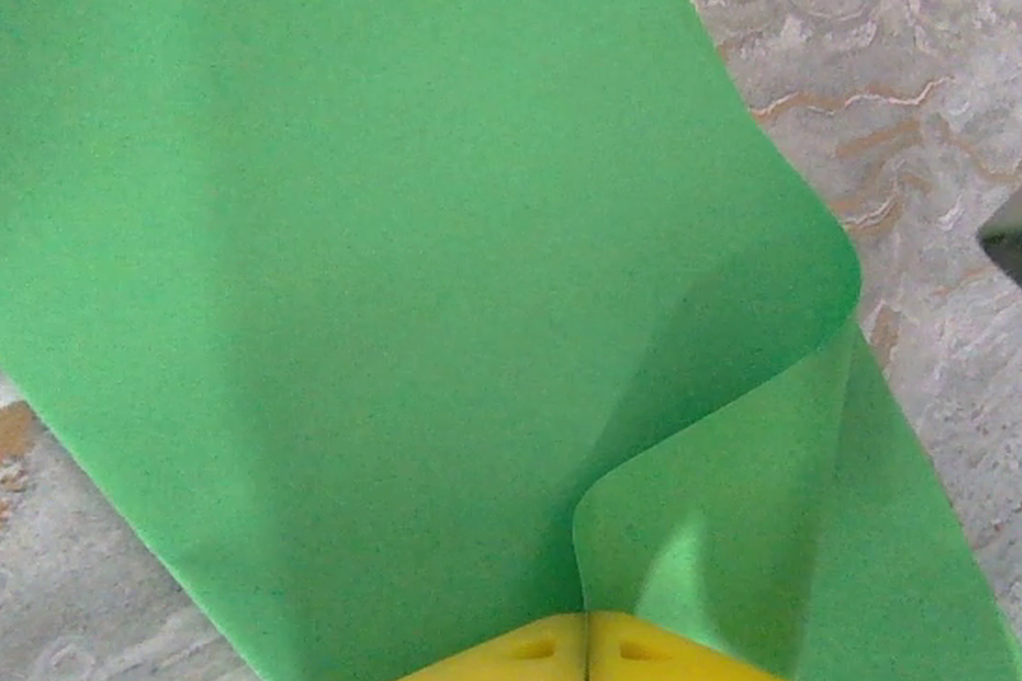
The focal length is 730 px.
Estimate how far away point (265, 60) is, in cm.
8.2
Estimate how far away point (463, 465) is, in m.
0.089
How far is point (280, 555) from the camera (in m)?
0.079
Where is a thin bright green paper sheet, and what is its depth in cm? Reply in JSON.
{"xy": [381, 245], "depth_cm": 8.6}
